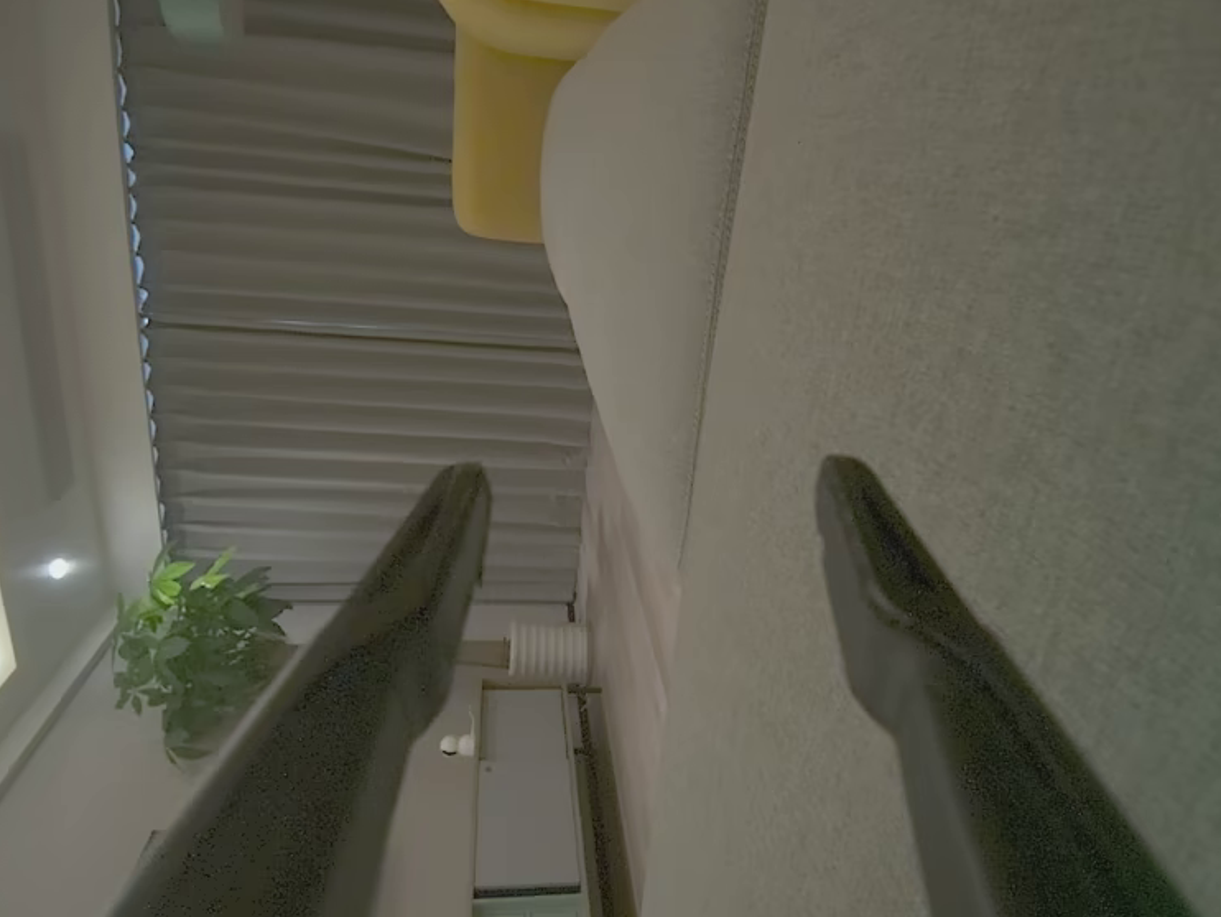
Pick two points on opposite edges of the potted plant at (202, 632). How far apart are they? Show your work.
Actual size ≈ 66.1 cm
Opposite edges: (147, 710), (247, 569)
Size in pixels = √((247 − 147)² + (710 − 569)²) = 173 px
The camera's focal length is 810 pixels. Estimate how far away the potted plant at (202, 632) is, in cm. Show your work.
Distance from the camera = focal length × actual size / size in pixels = 810 × 66.1 / 173 = 309.5 cm
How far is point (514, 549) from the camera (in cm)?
421.5
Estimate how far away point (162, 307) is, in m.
3.564
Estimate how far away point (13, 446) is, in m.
3.162
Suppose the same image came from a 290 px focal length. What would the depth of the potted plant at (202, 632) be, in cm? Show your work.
Distance from the camera = focal length × actual size / size in pixels = 290 × 66.1 / 173 = 110.8 cm
